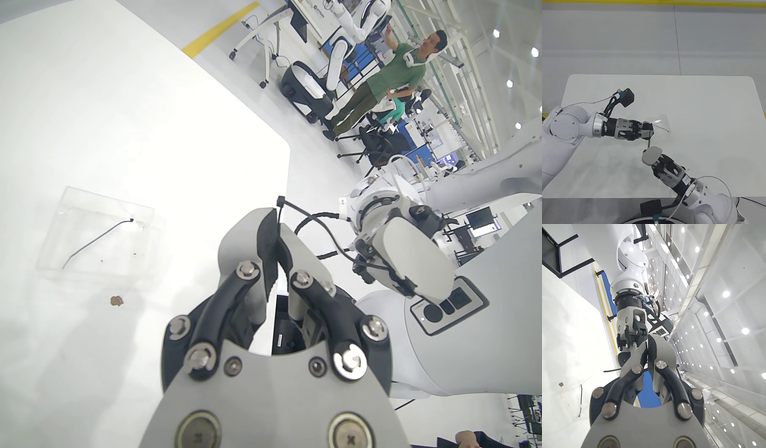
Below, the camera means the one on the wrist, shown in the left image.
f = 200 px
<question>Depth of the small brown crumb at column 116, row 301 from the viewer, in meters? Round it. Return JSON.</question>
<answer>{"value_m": 0.23}</answer>
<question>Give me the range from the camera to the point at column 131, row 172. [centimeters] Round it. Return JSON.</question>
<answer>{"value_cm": 30}</answer>
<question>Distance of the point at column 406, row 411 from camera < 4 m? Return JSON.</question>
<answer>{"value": true}</answer>
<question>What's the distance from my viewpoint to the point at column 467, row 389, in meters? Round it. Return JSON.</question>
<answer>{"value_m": 0.31}</answer>
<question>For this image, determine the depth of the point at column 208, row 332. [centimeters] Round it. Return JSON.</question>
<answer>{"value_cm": 7}</answer>
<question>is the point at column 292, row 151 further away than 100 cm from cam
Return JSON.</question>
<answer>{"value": true}</answer>
